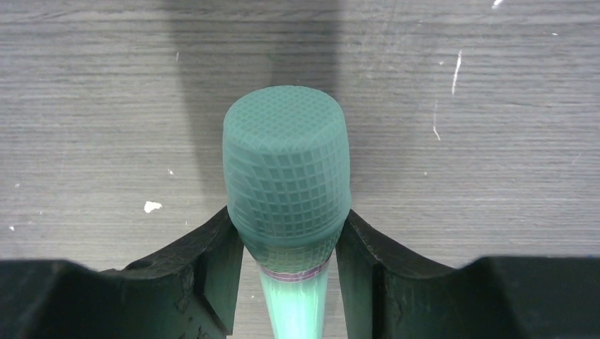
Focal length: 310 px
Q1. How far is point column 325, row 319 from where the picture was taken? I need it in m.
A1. Roughly 0.229 m.

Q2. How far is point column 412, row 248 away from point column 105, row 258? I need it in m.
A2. Looks like 0.185 m.

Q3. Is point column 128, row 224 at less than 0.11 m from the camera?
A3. nope

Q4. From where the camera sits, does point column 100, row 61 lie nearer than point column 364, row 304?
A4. nope

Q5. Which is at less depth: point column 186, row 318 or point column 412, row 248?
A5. Point column 186, row 318 is closer to the camera.

